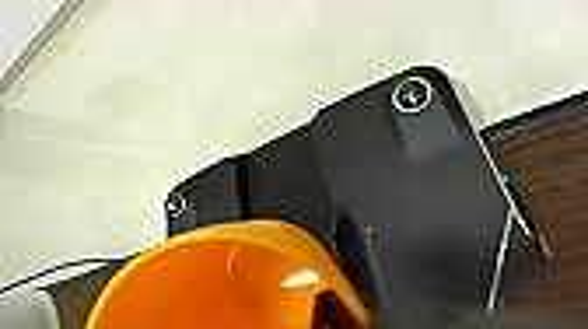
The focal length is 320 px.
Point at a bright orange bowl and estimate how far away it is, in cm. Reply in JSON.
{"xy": [229, 281], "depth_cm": 16.0}
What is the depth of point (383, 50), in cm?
74.3
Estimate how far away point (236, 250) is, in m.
0.154
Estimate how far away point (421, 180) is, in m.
0.437
